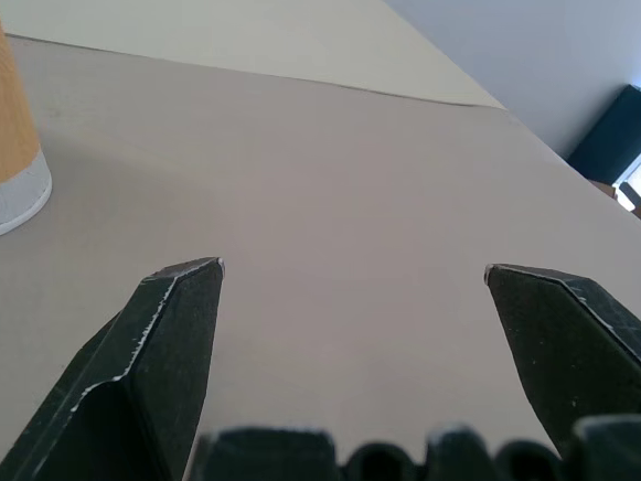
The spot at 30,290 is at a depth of 14 centimeters.
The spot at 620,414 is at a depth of 6 centimeters.
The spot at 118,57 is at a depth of 28 centimeters.
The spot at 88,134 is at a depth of 21 centimeters.
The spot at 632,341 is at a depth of 6 centimeters.
